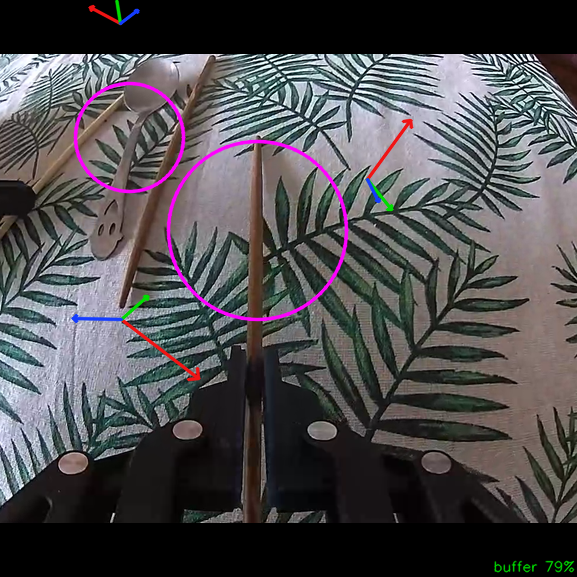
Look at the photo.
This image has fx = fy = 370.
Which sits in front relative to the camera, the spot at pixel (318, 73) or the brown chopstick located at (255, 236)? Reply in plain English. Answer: Of the spot at pixel (318, 73) and the brown chopstick located at (255, 236), the lower depth value goes to the brown chopstick located at (255, 236).
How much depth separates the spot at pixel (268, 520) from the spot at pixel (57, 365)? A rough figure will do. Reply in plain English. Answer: The depth gap between the spot at pixel (268, 520) and the farther spot at pixel (57, 365) is 3 cm.
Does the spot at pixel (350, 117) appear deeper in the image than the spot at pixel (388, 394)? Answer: yes
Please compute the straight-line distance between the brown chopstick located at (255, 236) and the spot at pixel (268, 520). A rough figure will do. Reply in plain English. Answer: The vector from the brown chopstick located at (255, 236) to the spot at pixel (268, 520) has a length of 12 cm.
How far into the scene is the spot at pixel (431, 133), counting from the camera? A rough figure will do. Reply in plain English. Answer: The spot at pixel (431, 133) is at a depth of 19 cm.
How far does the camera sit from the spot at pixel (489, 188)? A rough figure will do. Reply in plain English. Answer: In this image, the depth of the spot at pixel (489, 188) is roughly 18 cm.
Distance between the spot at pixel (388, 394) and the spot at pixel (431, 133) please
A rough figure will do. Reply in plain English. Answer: Between the spot at pixel (388, 394) and the spot at pixel (431, 133), the distance is 15 cm.
